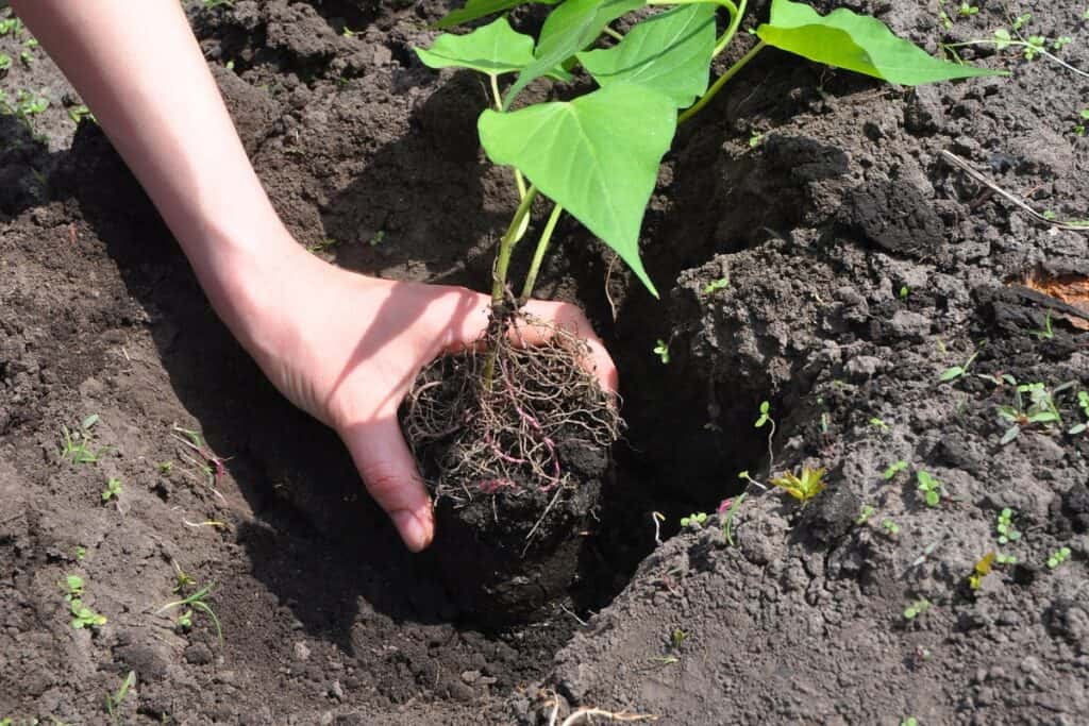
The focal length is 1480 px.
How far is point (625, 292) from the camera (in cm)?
67.3
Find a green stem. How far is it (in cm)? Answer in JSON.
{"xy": [508, 248], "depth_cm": 56.9}
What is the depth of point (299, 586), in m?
0.63
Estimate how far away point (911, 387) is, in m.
0.55
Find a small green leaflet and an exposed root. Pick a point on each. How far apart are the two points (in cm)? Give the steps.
Small green leaflet: at (591, 156), depth ~ 49.8 cm
Exposed root: at (508, 416), depth ~ 61.2 cm
Offset across the image ~ 9.6 cm
Depth offset = 61.2 - 49.8 = 11.4 cm
Straight-line distance = sqrt(offset across the image**2 + depth offset**2) = sqrt(9.6**2 + 11.4**2) = 14.9 cm
